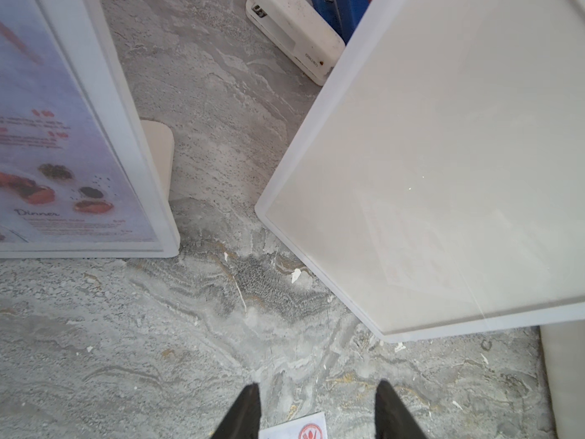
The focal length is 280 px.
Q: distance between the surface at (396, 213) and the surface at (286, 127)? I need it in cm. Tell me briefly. About 16.2cm.
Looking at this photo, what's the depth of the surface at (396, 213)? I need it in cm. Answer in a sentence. It's roughly 14.7cm from the lens.
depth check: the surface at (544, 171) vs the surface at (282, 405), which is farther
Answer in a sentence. It would be the surface at (282, 405).
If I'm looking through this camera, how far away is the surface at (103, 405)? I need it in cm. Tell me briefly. Depth: 20.2cm.
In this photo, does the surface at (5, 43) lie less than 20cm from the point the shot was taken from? yes
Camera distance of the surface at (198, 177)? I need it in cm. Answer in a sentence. The camera is 25.0cm from the surface at (198, 177).
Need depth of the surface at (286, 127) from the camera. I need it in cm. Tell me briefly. 27.5cm or so.
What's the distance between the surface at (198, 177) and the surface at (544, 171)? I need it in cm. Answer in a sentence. I'd say 23.1cm.
